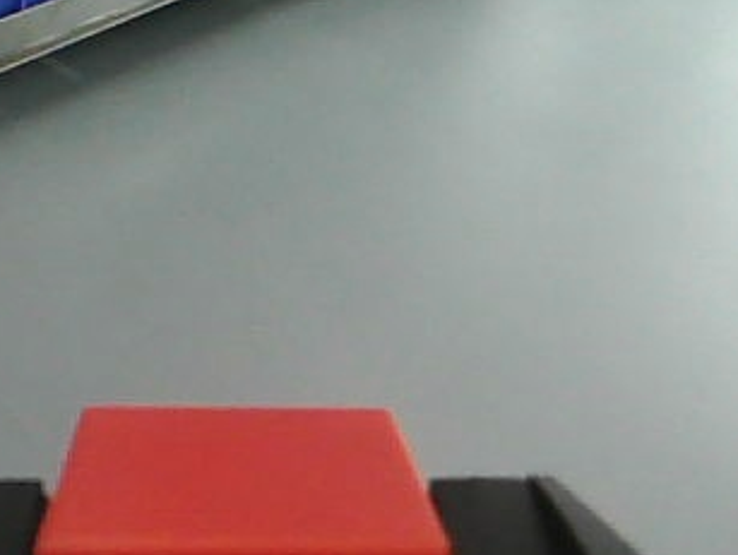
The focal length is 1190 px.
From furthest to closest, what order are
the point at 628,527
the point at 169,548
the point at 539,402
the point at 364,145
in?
1. the point at 364,145
2. the point at 539,402
3. the point at 628,527
4. the point at 169,548

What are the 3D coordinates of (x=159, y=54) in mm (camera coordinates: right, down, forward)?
(-387, -417, 2167)

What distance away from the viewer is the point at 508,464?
1516mm

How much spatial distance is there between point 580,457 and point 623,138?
821 mm

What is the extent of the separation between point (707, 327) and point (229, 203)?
0.727 meters

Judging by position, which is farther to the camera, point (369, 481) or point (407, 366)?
point (407, 366)

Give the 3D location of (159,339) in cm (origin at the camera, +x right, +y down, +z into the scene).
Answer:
(-27.8, 8.4, 156.5)

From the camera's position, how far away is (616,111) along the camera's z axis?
2.258 meters

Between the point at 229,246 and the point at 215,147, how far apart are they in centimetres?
26.4

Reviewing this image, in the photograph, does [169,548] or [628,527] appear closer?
[169,548]

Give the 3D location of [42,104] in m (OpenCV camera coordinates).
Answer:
(-0.555, -0.296, 1.968)

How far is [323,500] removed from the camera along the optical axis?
0.351 feet

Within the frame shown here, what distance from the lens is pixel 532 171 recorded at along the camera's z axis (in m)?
2.048

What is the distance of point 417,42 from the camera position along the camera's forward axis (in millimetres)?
2358

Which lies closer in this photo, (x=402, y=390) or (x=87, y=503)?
(x=87, y=503)

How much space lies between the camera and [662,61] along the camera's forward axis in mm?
2455

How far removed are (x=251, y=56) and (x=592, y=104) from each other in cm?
64.1

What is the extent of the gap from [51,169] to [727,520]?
1080 millimetres

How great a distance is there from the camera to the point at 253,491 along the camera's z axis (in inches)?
4.21

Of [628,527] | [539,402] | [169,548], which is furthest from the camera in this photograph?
[539,402]

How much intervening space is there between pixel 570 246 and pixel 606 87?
549mm

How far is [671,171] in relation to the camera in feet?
6.964

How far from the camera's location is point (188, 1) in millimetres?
2347
